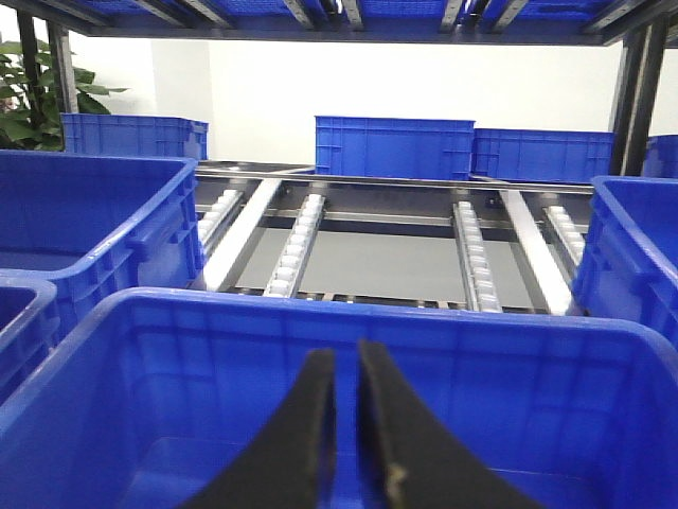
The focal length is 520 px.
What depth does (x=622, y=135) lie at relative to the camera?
5.197ft

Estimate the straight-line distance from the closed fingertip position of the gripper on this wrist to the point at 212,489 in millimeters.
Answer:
54

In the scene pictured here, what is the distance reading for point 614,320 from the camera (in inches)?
15.17

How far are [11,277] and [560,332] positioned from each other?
0.438 metres

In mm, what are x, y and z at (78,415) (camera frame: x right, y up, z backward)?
(-184, -119, -364)

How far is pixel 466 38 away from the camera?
168.6cm

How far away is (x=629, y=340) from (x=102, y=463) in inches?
15.83

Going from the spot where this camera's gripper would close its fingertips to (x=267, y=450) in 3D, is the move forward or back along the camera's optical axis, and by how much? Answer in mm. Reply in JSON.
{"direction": "back", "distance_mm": 42}

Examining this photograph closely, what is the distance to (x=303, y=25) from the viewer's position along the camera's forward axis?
5.494ft

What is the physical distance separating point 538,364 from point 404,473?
1.188 ft

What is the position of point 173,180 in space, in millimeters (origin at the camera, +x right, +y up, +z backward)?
(-204, 75, -625)

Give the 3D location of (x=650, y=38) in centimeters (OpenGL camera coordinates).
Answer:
(87.0, 57.8, -147.7)

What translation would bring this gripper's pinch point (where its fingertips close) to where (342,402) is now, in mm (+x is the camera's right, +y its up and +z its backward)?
(-1, -102, -322)

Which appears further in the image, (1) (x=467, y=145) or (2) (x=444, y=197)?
(1) (x=467, y=145)

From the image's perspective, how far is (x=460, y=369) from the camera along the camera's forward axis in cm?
40.7

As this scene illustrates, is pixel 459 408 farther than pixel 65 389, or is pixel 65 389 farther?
pixel 459 408

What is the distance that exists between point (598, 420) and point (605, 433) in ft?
0.038

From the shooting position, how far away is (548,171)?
152.1 centimetres

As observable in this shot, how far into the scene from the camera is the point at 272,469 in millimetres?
70

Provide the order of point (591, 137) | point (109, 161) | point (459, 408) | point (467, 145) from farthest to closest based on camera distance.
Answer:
1. point (591, 137)
2. point (467, 145)
3. point (109, 161)
4. point (459, 408)

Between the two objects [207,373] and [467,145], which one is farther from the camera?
[467,145]

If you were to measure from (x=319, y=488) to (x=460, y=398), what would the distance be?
37.5 centimetres

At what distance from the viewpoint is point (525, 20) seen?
1.627m

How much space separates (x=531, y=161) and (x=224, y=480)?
5.208 feet

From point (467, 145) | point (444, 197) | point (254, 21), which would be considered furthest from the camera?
point (254, 21)

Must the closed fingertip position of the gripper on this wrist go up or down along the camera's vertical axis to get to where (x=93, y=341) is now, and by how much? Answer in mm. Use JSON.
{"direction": "down", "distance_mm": 40}

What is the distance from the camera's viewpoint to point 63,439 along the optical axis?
347 mm
